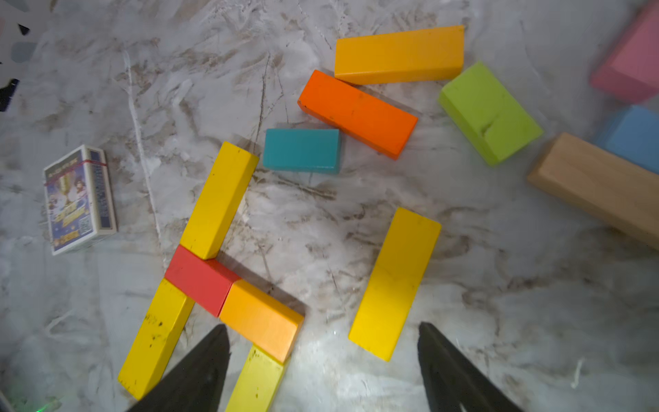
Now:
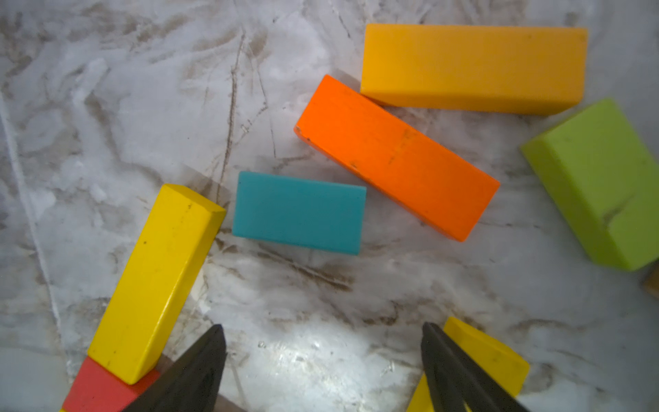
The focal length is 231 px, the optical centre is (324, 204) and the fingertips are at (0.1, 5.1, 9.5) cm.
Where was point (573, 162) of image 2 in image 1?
[460, 100]
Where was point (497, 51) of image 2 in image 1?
[412, 44]
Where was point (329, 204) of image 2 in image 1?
[317, 141]
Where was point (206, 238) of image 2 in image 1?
[247, 171]
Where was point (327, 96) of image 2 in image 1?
[315, 81]
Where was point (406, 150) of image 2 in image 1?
[361, 106]
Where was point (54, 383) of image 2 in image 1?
[155, 273]
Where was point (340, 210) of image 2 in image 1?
[323, 143]
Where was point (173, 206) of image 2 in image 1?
[229, 151]
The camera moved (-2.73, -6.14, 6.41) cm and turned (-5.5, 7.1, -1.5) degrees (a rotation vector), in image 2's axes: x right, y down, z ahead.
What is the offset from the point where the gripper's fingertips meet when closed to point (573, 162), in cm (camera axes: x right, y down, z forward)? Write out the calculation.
In image 1: (460, 100)
Lens distortion: small
Corrected for the turn = (460, 100) rotated by (5.5, -7.1, 1.5) degrees = (432, 83)
Parallax in x = 432 - 573 = -141 px
Pixels from centre = 432 - 324 = 108 px
Depth = (focal length * move right - pixels from centre * move ahead) / parallax = (231 * (-2.73) - 108 * 6.41) / (-141) = (-630.63 - 692.28) / (-141) = -1322.91 / (-141) = 9.4 cm
Right of the camera = (x - centre x) * depth / focal length = (573 - 324) * 9.4 / 231 = 10.1 cm
Down from the camera = (y - centre y) * depth / focal length = (162 - 204) * 9.4 / 231 = -1.7 cm
Offset = (right, down, depth) - fingertips = (10.1, -1.7, 9.4) - (0.1, 5.1, 9.5) = (10.0, -6.8, -0.1) cm
Would the fingertips close on that exact spot? no
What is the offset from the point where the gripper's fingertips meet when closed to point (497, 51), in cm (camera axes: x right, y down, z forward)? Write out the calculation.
In image 1: (412, 44)
Lens distortion: small
Corrected for the turn = (412, 44) rotated by (5.5, -7.1, 1.5) degrees = (390, 19)
Parallax in x = 390 - 497 = -107 px
Pixels from centre = 390 - 324 = 66 px
Depth = (focal length * move right - pixels from centre * move ahead) / parallax = (231 * (-2.73) - 66 * 6.41) / (-107) = (-630.63 - 423.06) / (-107) = -1053.69 / (-107) = 9.8 cm
Right of the camera ≈ 7.3 cm
Down from the camera ≈ -6.1 cm
Offset = (right, down, depth) - fingertips = (7.3, -6.1, 9.8) - (0.1, 5.1, 9.5) = (7.2, -11.2, 0.3) cm
Would the fingertips close on that exact spot? no
